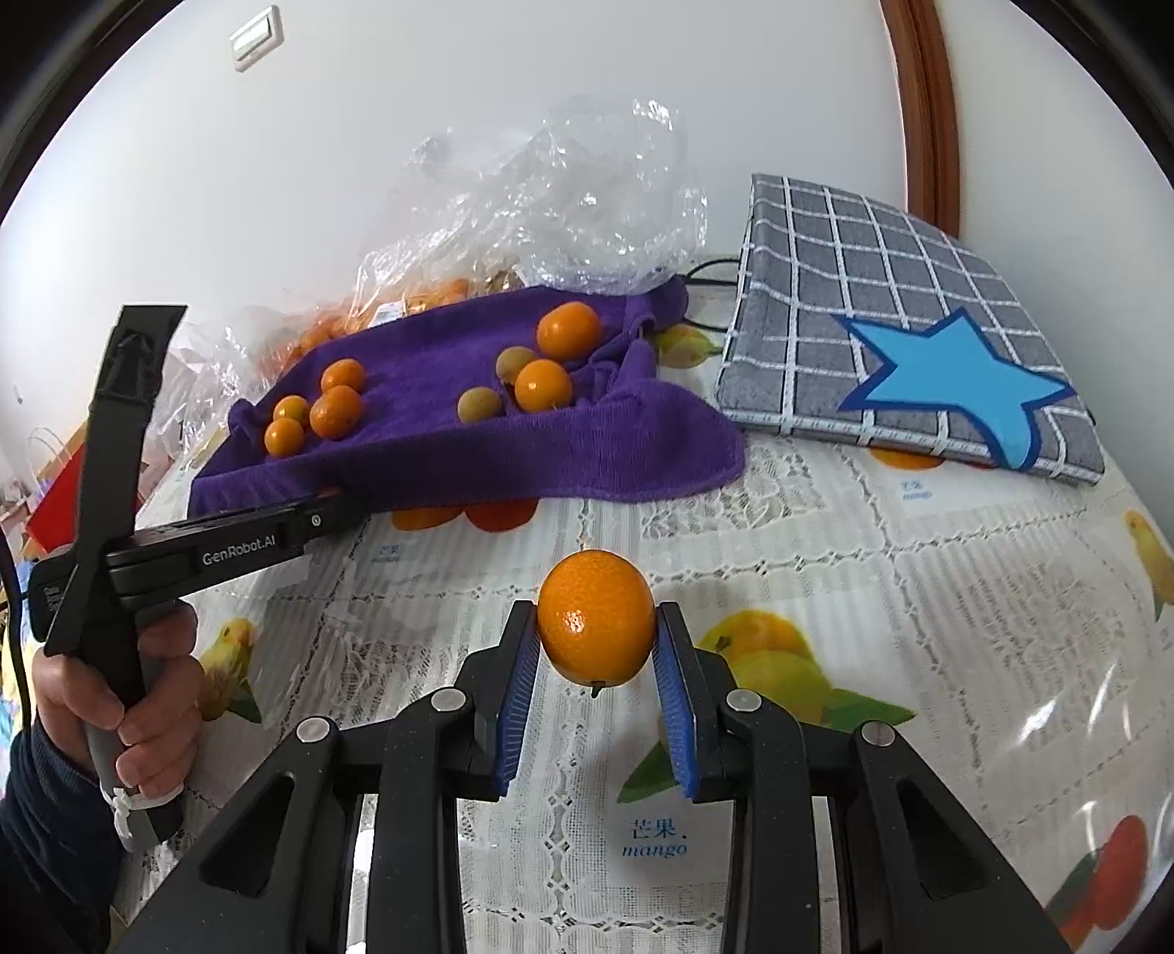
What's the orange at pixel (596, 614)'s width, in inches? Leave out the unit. 1.1
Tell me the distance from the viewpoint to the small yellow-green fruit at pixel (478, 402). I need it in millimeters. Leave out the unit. 244
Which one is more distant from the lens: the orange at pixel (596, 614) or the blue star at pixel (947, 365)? blue star
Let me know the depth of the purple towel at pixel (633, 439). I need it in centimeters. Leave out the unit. 18.4
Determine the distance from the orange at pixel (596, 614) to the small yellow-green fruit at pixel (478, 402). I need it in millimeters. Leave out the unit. 176
